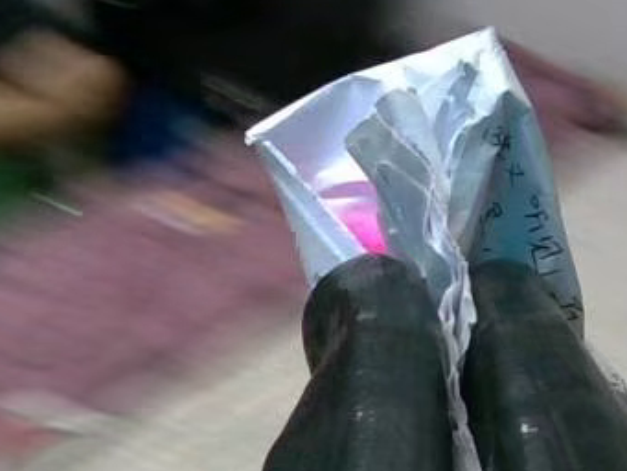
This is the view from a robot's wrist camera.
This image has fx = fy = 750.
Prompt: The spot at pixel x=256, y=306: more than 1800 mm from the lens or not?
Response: Nope.

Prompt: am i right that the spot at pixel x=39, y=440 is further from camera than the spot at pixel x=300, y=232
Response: Yep.

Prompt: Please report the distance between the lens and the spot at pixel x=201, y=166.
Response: 1131 mm.

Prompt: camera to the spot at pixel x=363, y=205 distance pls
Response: 110 mm.

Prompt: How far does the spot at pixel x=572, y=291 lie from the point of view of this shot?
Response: 117 mm.

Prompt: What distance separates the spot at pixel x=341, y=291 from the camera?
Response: 89 mm.

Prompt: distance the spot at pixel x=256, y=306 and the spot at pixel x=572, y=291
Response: 691 mm.

